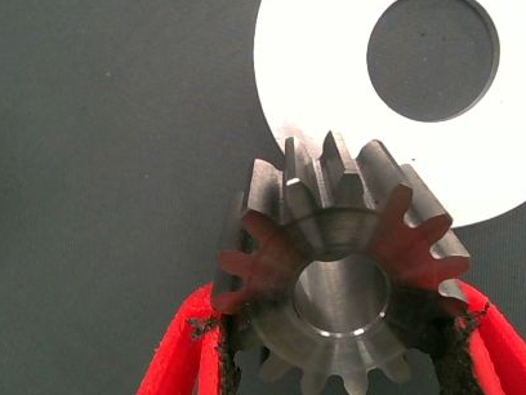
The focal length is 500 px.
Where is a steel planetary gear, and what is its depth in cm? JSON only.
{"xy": [330, 257], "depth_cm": 7.8}
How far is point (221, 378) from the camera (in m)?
0.071
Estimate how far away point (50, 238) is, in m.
0.218
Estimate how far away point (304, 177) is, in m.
0.082
